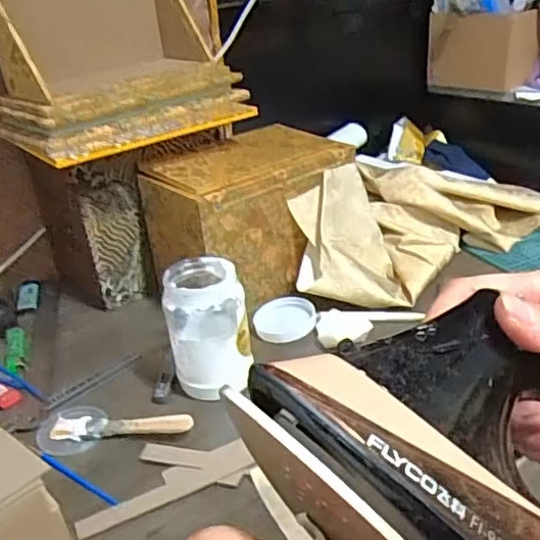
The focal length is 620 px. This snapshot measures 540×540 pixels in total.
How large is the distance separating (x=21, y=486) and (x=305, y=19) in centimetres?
98.0

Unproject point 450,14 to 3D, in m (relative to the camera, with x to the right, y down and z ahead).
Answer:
(0.379, -0.532, 1.294)

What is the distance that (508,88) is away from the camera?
135.0 centimetres

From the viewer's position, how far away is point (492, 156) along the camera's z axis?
148.4 cm

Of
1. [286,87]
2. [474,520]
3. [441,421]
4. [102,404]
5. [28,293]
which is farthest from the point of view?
[286,87]

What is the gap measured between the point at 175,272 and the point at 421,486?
17.29 inches

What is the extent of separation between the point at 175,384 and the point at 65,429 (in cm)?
10.9

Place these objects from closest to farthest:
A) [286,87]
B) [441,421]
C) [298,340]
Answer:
1. [441,421]
2. [298,340]
3. [286,87]

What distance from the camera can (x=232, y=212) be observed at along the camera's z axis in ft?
2.216

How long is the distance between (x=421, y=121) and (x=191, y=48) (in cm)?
74.1

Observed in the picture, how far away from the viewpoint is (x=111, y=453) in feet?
1.806

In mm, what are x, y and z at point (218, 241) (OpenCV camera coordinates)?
(-55, -31, 681)

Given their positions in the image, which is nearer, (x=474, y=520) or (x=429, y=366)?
(x=474, y=520)

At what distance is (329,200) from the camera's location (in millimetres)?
735

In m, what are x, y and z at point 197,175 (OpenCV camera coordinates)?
(-0.080, -0.105, 0.695)

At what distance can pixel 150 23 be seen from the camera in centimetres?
80.2

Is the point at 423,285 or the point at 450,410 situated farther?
the point at 423,285

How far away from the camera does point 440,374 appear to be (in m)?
0.231

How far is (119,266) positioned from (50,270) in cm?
15.0

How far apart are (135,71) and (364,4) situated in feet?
1.879

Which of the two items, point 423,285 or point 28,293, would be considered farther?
point 28,293

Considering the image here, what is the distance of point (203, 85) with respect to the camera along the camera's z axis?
2.449 feet

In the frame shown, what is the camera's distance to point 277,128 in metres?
0.831
